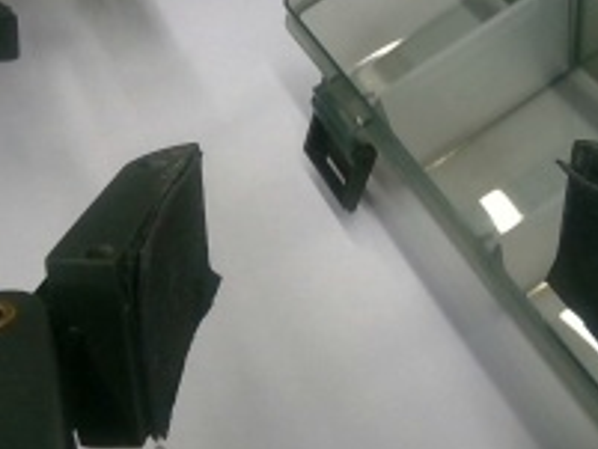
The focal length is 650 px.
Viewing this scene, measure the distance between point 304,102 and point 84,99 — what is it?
0.094 m

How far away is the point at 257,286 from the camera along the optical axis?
19.5cm

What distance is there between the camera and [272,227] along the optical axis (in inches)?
7.95

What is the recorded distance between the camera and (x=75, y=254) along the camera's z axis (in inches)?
2.86

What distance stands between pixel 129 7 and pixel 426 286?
0.591 feet

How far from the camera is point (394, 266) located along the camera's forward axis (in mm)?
183

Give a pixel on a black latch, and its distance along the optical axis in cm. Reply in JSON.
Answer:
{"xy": [340, 156], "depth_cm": 18.1}

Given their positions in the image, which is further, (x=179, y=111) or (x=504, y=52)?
(x=179, y=111)

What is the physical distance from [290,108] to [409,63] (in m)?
0.043

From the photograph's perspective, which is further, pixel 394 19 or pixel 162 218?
pixel 394 19

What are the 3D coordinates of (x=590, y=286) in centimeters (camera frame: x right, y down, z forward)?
(4.3, 0.9, 9.2)

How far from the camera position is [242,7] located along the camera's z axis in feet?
0.821

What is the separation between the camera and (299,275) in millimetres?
192

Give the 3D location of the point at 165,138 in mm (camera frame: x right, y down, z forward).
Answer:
(-47, -31, 234)

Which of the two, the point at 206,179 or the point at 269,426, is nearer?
the point at 269,426

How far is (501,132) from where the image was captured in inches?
7.44

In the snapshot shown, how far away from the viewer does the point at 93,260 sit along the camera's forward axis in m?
0.072

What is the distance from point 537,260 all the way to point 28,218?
0.178 meters
